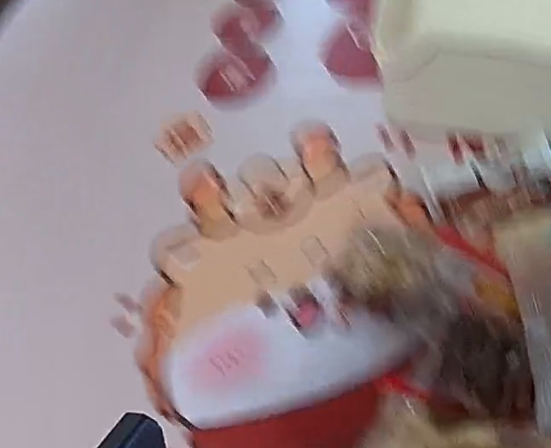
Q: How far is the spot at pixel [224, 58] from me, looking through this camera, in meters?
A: 0.390 meters from the camera.
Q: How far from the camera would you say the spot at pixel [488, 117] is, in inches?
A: I'd estimate 11.4 inches.
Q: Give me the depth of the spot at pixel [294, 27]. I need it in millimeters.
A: Close to 400 millimeters.
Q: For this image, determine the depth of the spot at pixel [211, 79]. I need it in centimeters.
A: Its depth is about 37.8 centimeters.
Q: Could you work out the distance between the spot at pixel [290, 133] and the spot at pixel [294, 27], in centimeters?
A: It comes to 11.8 centimeters.
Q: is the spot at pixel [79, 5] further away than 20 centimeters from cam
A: yes
